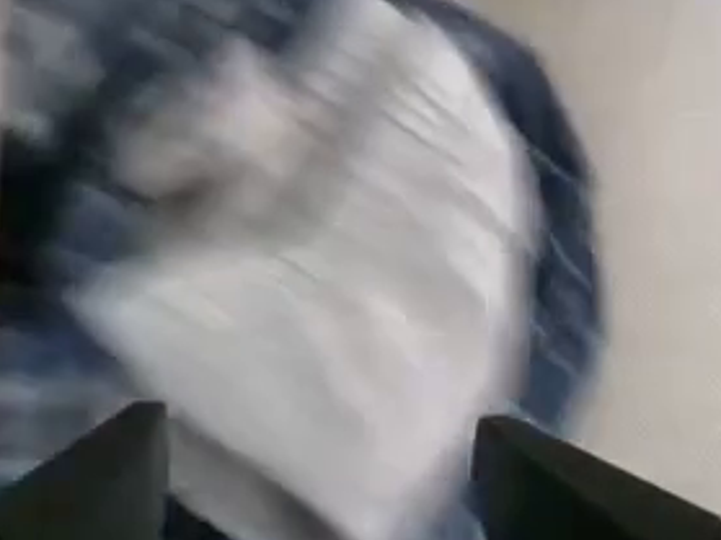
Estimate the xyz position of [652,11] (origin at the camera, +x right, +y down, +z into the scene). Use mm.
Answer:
(112, -101, 357)

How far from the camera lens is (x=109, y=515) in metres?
0.079

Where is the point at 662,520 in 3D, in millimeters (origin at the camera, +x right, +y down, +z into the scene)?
(26, 22, 77)

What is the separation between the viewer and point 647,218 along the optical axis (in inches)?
13.84

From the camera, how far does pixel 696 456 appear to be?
33.0 centimetres

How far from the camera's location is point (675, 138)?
34.6 cm

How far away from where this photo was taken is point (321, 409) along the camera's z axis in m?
0.212

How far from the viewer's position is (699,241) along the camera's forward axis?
337mm

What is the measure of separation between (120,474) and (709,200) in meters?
0.298

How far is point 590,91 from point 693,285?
0.094 m

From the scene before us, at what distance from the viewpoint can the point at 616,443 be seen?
352 mm

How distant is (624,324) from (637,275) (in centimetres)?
2.0

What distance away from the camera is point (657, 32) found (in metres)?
0.355

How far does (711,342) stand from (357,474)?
0.570 ft

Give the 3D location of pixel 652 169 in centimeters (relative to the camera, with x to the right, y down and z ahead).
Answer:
(11.2, -3.9, 35.2)

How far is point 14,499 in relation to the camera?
73 mm
